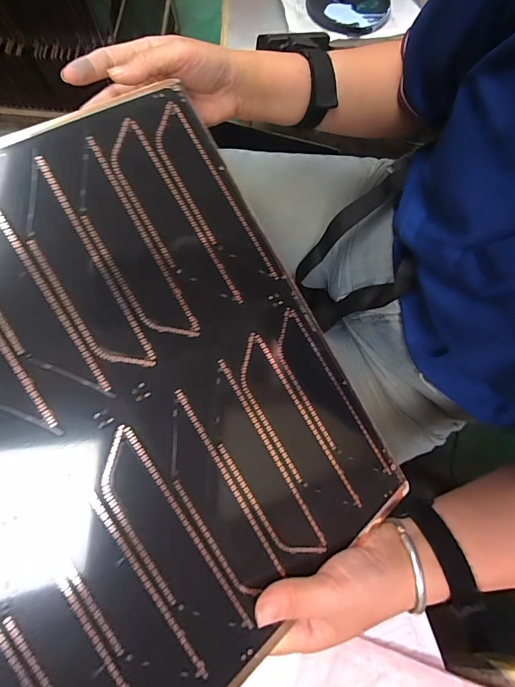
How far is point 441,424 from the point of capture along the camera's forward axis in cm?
52.1

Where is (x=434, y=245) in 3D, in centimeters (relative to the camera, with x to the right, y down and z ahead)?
(13.7, -8.4, 28.1)

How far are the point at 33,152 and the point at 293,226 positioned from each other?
1.080 ft

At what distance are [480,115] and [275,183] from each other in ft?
1.02

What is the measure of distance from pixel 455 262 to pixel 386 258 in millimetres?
131

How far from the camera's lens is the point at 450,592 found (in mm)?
327

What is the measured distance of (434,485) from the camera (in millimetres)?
842

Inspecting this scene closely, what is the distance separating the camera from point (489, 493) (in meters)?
0.35

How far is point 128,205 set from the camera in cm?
24.7

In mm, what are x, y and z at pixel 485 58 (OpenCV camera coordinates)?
(135, -171, 185)

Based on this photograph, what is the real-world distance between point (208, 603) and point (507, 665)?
347 millimetres

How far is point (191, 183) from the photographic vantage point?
1.625 ft

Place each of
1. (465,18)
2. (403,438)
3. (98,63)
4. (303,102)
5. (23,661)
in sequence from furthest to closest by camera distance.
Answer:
(403,438)
(303,102)
(23,661)
(98,63)
(465,18)

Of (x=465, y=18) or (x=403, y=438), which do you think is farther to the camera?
(x=403, y=438)

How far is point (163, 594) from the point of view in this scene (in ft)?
0.93

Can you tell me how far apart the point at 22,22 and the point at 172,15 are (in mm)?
602

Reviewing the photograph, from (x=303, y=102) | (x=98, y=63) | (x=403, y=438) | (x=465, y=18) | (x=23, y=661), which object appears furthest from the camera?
(x=403, y=438)

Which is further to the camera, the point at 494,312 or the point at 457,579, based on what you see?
the point at 457,579

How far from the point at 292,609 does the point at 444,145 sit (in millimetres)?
335

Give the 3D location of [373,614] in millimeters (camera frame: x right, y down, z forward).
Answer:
(79, 172, 318)

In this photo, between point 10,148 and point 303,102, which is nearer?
point 10,148

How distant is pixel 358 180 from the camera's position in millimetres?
479

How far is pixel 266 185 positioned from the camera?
47.8 cm
